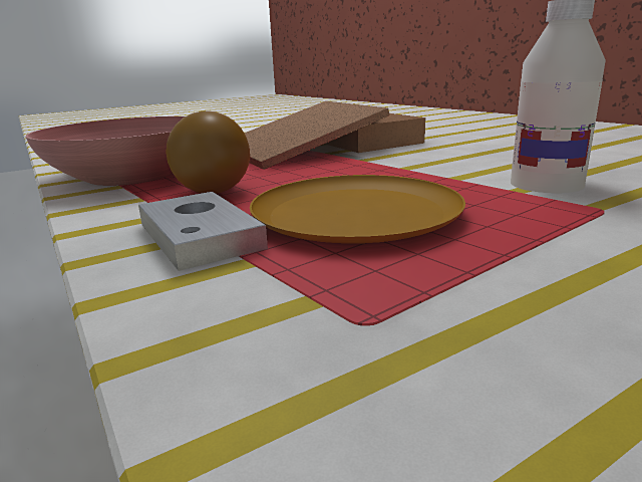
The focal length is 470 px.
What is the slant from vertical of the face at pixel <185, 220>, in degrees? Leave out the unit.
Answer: 90
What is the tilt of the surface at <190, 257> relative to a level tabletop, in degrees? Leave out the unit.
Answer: 90
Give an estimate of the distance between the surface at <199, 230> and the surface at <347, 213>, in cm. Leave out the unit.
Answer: 11
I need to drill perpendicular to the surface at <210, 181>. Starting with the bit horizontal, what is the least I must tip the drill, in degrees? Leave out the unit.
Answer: 32
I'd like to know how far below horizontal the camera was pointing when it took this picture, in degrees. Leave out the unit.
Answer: 21
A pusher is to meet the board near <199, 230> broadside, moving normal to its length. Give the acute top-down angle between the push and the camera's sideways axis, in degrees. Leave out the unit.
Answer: 30
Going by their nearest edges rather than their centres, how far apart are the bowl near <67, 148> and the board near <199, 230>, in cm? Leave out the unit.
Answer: 9
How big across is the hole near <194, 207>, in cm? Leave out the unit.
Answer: 3
